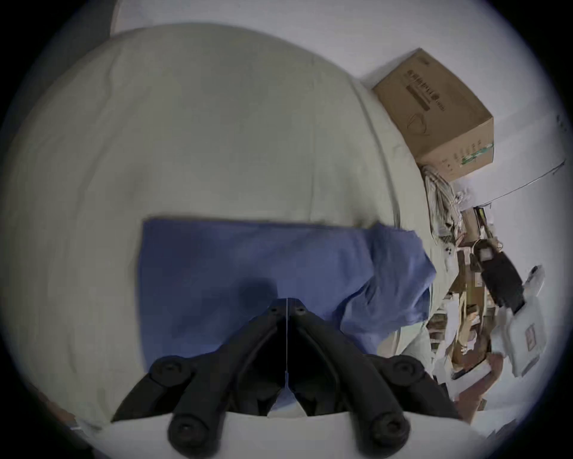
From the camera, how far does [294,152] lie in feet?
0.676

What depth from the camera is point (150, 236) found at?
108mm

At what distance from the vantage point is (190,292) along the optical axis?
11.0cm

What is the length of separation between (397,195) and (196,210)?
0.393 meters

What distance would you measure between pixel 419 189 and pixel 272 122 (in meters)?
0.559

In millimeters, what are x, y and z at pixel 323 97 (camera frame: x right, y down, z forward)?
(87, -311, 313)

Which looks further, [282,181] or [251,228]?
[282,181]

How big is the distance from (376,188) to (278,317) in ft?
0.958

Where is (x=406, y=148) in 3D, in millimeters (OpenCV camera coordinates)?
(510, -350, 554)

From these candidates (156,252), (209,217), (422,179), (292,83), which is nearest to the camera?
(156,252)

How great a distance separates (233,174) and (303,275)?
12.1 cm

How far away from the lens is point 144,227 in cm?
10.7

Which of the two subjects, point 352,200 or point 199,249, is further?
point 352,200

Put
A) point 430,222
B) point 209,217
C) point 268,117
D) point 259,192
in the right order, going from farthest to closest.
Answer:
point 430,222
point 268,117
point 259,192
point 209,217

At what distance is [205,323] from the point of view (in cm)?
10.9

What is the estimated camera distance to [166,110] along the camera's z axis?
0.137 m

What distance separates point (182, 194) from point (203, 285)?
8.0cm

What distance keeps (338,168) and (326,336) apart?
0.767ft

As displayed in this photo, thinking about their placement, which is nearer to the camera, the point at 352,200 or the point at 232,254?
the point at 232,254

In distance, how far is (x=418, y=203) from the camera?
418mm

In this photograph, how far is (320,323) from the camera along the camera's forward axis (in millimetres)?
76

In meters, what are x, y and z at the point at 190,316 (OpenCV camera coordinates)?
(-0.074, 0.066, 0.106)

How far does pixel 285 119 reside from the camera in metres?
0.220
